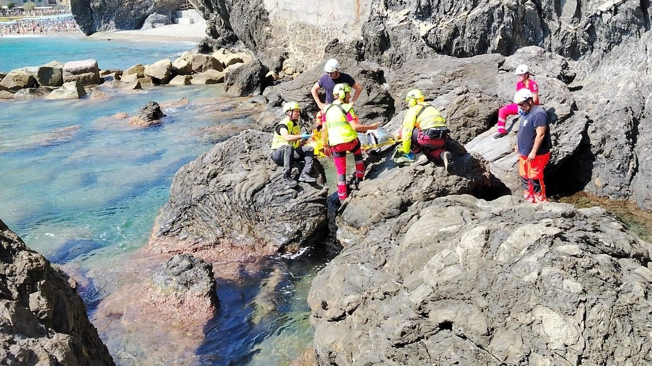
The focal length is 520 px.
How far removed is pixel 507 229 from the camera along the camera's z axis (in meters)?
4.52

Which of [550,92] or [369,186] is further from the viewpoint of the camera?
[550,92]

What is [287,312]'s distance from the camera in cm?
689

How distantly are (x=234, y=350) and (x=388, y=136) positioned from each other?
468cm

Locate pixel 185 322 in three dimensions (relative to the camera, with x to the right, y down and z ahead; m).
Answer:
(-1.82, 1.81, 6.75)

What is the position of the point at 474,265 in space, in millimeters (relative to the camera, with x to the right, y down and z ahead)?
(1252, 700, 4375)

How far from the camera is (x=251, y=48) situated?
1148 inches

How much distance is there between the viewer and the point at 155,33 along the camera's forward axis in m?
56.2

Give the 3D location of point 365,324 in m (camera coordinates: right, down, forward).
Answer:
(0.38, 1.35, 4.96)

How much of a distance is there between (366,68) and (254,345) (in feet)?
31.7

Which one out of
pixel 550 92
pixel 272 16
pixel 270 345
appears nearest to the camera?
pixel 270 345

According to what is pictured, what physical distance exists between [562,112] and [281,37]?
17231mm

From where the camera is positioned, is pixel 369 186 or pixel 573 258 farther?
pixel 369 186

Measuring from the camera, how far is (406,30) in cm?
1647

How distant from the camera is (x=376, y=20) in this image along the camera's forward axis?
17766 mm

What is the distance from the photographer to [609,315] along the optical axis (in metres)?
3.82

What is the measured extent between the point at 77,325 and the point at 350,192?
532cm

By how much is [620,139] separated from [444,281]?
668 centimetres

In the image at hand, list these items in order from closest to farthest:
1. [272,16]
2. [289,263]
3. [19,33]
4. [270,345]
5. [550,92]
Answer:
1. [270,345]
2. [289,263]
3. [550,92]
4. [272,16]
5. [19,33]

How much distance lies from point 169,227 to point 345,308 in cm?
471

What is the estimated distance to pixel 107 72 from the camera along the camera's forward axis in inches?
1193

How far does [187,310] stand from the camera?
22.6ft

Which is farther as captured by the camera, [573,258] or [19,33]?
[19,33]
